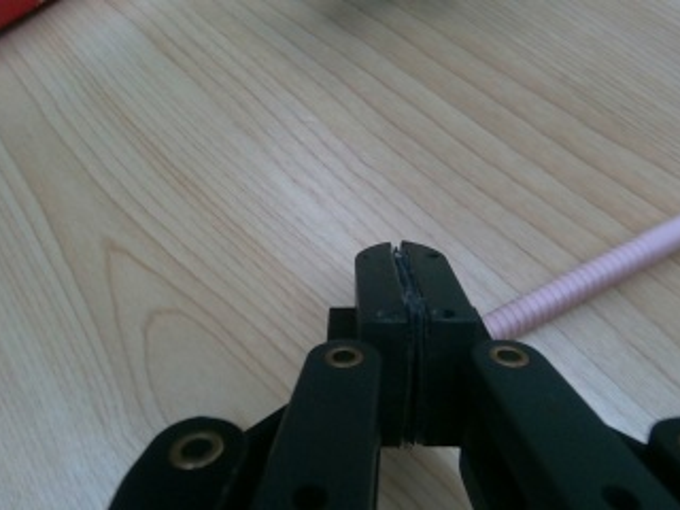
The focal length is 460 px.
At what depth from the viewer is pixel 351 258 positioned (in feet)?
0.427

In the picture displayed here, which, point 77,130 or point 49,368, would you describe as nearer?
point 49,368

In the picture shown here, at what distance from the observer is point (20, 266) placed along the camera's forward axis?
14.6 cm

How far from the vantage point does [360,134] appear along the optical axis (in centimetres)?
14.8

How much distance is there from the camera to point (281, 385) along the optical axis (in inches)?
4.64

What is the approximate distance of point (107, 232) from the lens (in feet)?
0.480

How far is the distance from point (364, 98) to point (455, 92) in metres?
0.030

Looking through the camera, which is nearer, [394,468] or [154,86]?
[394,468]

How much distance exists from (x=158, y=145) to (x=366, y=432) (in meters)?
0.136

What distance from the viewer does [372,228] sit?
133mm

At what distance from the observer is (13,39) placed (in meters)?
0.196

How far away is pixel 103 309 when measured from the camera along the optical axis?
13.5 cm

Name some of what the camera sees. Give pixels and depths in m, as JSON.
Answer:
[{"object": "pink handle", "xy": [651, 249], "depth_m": 0.118}]

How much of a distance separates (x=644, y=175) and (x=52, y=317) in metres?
0.175

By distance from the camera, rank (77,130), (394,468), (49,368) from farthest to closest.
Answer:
1. (77,130)
2. (49,368)
3. (394,468)

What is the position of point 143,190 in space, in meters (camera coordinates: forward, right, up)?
(0.151, -0.063, 0.021)

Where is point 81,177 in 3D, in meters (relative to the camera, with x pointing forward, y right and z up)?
(0.158, -0.087, 0.026)

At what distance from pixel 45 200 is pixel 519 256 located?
0.151 metres
